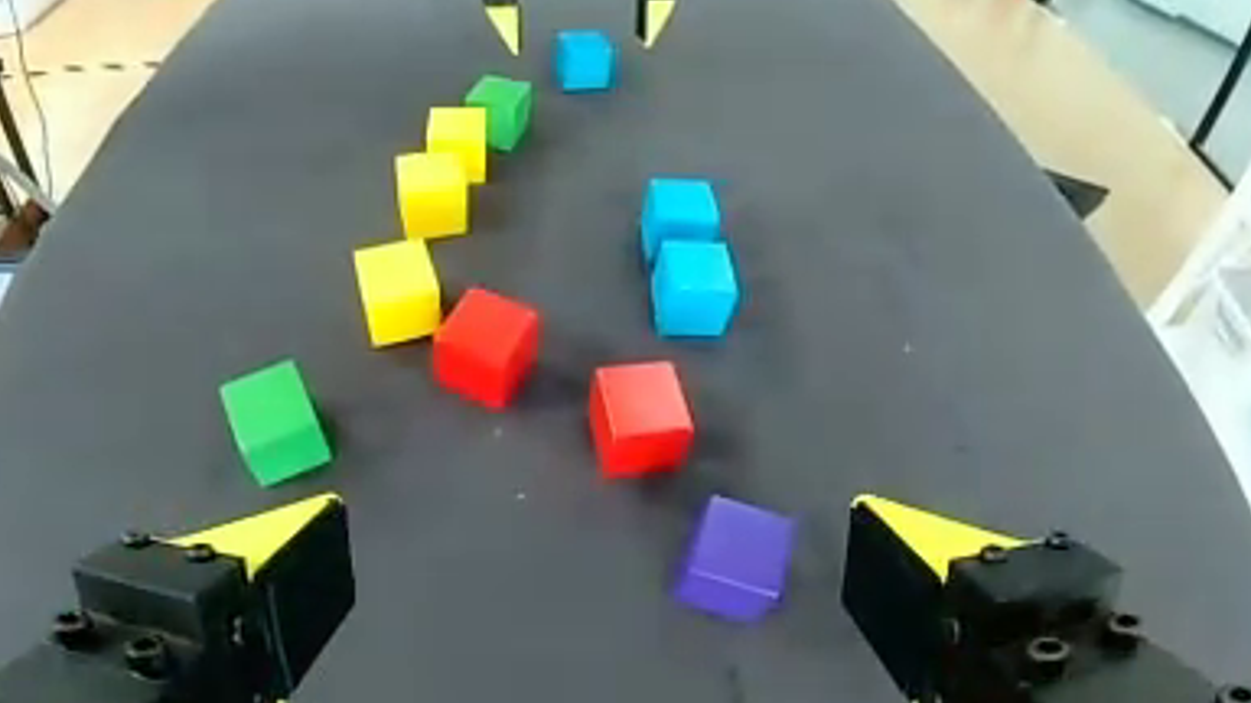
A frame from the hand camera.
For the blue cube seen at (692, 271), the width is 3.6 cm.
Relative to the camera, the blue cube seen at (692, 271) sits at a depth of 29.0 cm.
From the lens, the yellow cube seen at (395, 275) is about 26.5 cm away.
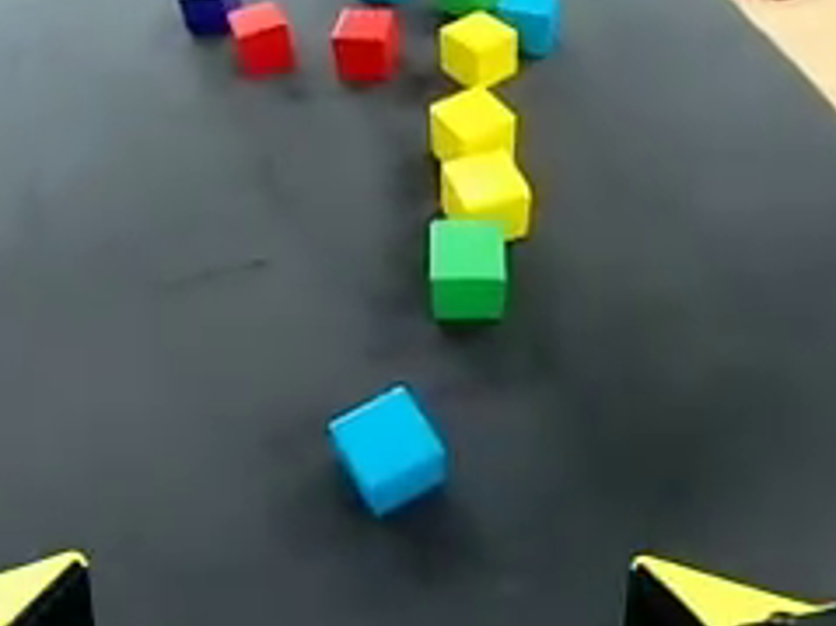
Relative to the camera, the blue cube seen at (386, 442) sits at a depth of 25.0 cm.
From the lens, the yellow cube seen at (480, 187) is about 31.1 cm away.
